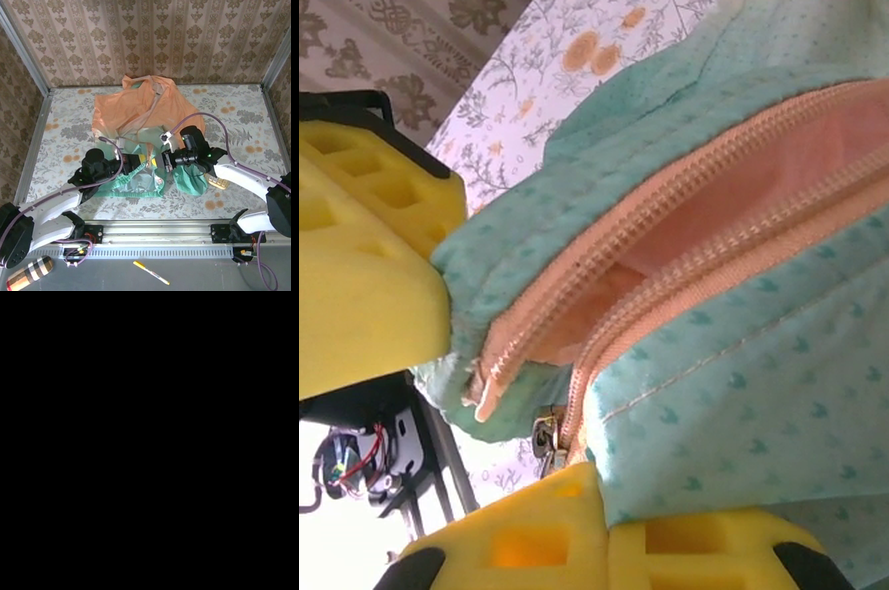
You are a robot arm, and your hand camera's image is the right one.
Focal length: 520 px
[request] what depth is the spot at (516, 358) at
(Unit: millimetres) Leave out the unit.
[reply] 84
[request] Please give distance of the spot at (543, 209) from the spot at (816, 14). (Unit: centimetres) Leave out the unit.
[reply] 23.8
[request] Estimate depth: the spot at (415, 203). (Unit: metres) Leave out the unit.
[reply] 0.111
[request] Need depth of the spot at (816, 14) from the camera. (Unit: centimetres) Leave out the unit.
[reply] 25.1
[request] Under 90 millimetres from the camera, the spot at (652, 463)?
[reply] Yep.
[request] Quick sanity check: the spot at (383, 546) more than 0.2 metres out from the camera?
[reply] Yep.
